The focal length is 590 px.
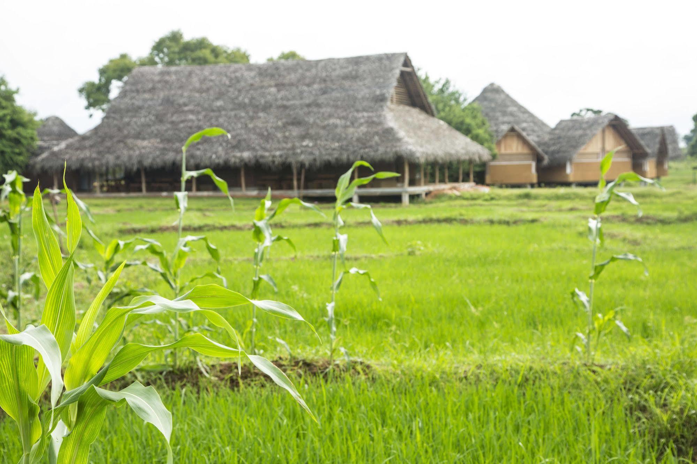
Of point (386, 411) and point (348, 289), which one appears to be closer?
point (386, 411)

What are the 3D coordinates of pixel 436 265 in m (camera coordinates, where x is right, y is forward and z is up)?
(1.08, 7.19, -0.42)

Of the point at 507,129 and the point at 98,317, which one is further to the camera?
the point at 507,129

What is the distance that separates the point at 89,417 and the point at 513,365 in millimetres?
2437

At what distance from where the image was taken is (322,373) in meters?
3.26

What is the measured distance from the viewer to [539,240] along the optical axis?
960 centimetres

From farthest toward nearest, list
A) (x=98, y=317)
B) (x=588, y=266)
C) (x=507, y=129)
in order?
1. (x=507, y=129)
2. (x=588, y=266)
3. (x=98, y=317)

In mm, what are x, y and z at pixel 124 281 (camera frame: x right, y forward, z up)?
(-1741, 4547, -389)

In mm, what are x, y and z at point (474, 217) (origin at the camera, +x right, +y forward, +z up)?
(2839, 13172, 318)

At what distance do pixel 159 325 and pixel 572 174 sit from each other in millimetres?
25271

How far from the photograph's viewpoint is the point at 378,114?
789 inches

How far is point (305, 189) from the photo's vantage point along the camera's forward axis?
2156cm

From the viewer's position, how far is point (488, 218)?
1292 cm

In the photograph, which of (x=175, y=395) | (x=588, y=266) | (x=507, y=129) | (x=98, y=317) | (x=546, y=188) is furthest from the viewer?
(x=507, y=129)

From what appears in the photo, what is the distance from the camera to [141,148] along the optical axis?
2067 cm

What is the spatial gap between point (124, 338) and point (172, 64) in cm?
3476

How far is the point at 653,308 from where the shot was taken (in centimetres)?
489

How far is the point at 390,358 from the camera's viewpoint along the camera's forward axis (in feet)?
11.0

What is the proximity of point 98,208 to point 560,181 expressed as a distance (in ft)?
65.2

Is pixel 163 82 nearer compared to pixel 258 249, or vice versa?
pixel 258 249

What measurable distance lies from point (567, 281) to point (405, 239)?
4.15 m

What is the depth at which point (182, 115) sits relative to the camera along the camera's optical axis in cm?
2202

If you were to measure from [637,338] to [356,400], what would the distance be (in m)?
2.37
